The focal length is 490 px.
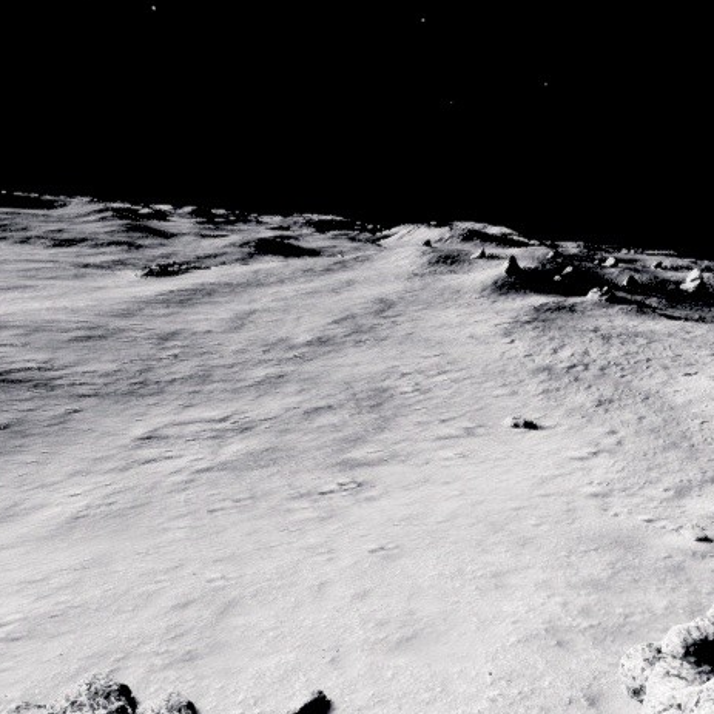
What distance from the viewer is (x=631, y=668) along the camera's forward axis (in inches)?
317

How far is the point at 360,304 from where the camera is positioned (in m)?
69.2

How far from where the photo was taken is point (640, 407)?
96.3 ft

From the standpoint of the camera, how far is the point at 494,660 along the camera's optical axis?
29.6ft

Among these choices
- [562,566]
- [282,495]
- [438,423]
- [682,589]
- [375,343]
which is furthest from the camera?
[375,343]

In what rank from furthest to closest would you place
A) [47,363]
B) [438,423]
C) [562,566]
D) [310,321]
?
[310,321] → [47,363] → [438,423] → [562,566]

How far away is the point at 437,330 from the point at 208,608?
145 ft

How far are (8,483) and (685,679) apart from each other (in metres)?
23.5

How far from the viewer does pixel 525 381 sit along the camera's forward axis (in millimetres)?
36111

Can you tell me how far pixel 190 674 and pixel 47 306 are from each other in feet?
224

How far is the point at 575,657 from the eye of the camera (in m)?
9.03

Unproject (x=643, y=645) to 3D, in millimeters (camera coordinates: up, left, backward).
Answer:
(-4626, -4575, -8321)

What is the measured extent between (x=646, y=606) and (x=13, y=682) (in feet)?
41.0

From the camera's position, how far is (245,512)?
56.1ft

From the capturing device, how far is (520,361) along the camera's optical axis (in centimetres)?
4130

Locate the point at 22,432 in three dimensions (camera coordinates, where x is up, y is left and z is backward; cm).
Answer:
(-405, 1788, -2540)

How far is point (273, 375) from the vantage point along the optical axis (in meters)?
39.5

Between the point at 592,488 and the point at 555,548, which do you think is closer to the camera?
the point at 555,548

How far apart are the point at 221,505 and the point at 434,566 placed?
28.3 ft

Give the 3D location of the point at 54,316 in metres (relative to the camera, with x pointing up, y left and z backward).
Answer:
(4.54, 34.55, -54.25)

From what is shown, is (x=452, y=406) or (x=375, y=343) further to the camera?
(x=375, y=343)

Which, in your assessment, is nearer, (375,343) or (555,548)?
(555,548)

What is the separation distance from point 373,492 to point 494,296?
57917 mm
